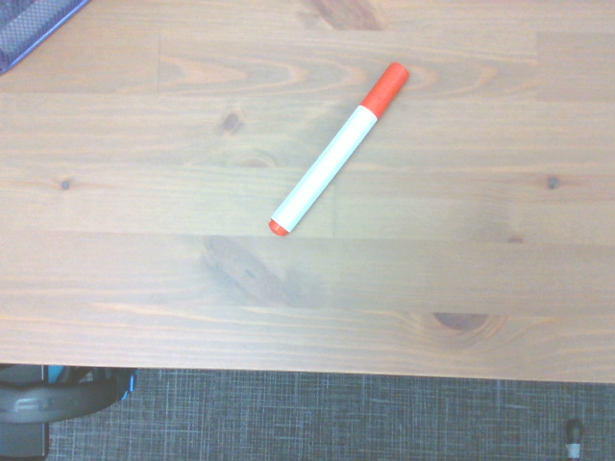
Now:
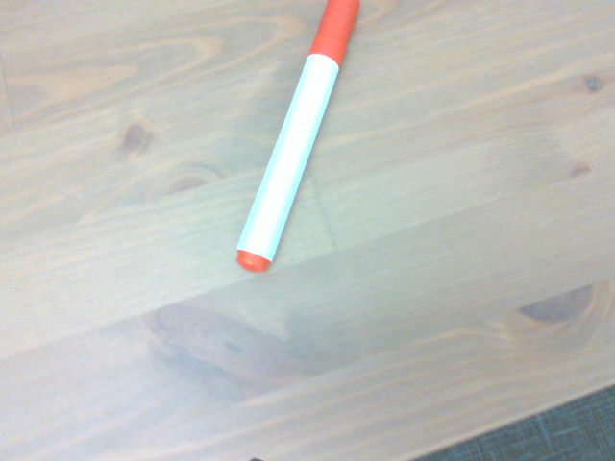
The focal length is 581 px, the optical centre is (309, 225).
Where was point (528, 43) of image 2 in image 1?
[518, 139]
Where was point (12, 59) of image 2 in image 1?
[170, 41]
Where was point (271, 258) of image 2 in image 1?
[290, 230]
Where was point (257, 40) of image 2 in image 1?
[331, 78]
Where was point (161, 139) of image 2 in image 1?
[248, 128]
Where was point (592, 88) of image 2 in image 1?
[550, 186]
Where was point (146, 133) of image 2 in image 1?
[239, 122]
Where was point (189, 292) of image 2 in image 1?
[234, 232]
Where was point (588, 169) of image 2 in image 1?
[521, 241]
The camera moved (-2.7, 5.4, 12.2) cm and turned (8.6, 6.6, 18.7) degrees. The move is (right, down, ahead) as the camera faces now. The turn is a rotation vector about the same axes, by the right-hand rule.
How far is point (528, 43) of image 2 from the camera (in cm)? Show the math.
In image 1: (518, 139)
Lens distortion: small
With the camera's turn undone = (518, 139) rotated by (-8.6, -6.6, -18.7) degrees = (421, 178)
Parallax in y = 178 − 43 = 135 px
Pixels from centre = 178 − 225 = -47 px
Depth = (focal length × move down − pixels from centre × move ahead) / parallax = (581 × 5.4 − (-47) × 12.2) / 135 = (3137.4 − (-573.4)) / 135 = 3710.8 / 135 = 27.5 cm
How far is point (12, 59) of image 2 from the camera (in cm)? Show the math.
In image 1: (170, 41)
Lens distortion: small
With the camera's turn undone = (170, 41) rotated by (-8.6, -6.6, -18.7) degrees = (64, 191)
Parallax in y = 191 − 59 = 132 px
Pixels from centre = 191 − 225 = -34 px
Depth = (focal length × move down − pixels from centre × move ahead) / parallax = (581 × 5.4 − (-34) × 12.2) / 132 = (3137.4 − (-414.8)) / 132 = 3552.2 / 132 = 26.9 cm
